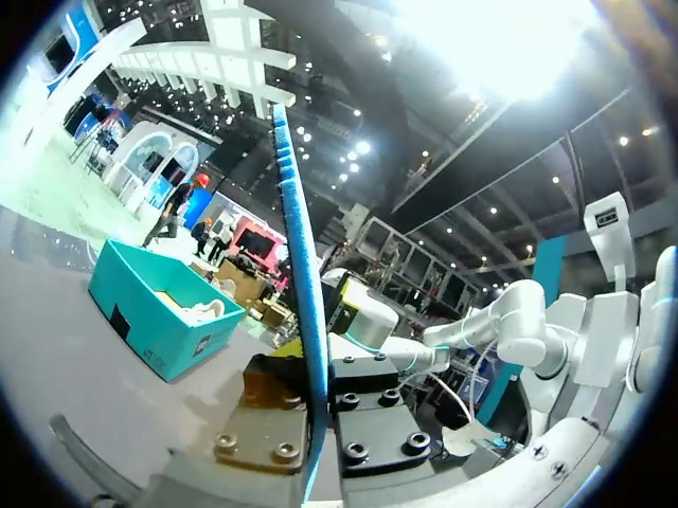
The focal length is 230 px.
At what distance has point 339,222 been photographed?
6.989 metres

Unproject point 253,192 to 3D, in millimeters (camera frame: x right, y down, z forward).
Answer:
(-2446, -1927, 6590)

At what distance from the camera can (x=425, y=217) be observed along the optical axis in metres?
5.857

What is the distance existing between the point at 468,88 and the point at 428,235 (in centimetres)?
488.8

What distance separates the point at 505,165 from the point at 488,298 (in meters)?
5.534

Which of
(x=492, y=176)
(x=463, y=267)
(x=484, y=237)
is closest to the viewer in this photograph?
(x=492, y=176)

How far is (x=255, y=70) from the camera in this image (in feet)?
13.052

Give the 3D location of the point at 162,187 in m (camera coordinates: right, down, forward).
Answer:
(-4.722, -1.832, 4.769)

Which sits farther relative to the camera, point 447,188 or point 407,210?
point 407,210

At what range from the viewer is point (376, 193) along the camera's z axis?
6.554 metres

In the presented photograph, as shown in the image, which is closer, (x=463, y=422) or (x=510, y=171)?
(x=463, y=422)

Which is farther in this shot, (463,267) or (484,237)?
(463,267)

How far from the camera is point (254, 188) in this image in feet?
21.673

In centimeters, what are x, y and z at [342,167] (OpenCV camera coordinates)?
(33.3, -254.7, 634.1)

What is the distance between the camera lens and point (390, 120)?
14.064 feet

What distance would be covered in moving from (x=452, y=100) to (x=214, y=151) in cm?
727.8

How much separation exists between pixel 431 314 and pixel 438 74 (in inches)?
165.47

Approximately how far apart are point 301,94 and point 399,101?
8.425 ft

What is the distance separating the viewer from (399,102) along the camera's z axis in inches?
148.95

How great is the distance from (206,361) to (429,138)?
5356 millimetres

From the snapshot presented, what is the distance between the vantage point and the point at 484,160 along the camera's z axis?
3.497 m

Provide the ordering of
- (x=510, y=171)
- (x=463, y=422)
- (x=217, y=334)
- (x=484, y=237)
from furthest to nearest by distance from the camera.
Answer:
(x=484, y=237), (x=510, y=171), (x=463, y=422), (x=217, y=334)

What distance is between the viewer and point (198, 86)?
5.060 metres
